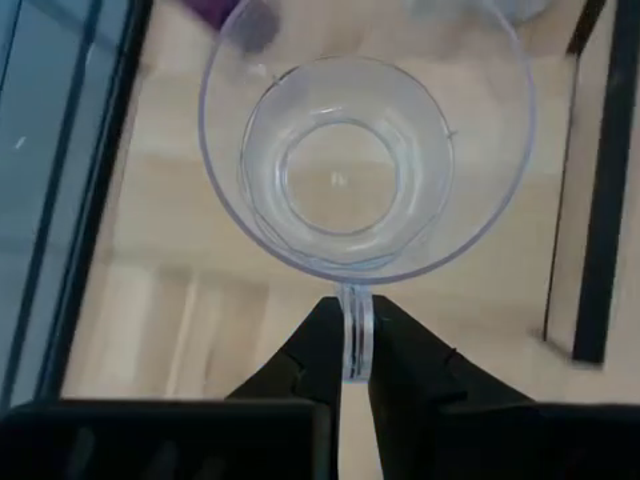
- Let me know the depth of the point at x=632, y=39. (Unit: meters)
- Looks like 0.178 m.
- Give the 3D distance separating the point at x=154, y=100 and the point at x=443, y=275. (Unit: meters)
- The distance is about 0.337 m.
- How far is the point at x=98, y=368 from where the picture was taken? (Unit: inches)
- 18.5 in.
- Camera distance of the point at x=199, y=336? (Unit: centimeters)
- Depth: 43.2 cm.
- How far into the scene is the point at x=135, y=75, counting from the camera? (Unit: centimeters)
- I'd say 52.2 cm.
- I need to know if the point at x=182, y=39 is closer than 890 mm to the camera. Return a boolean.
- true
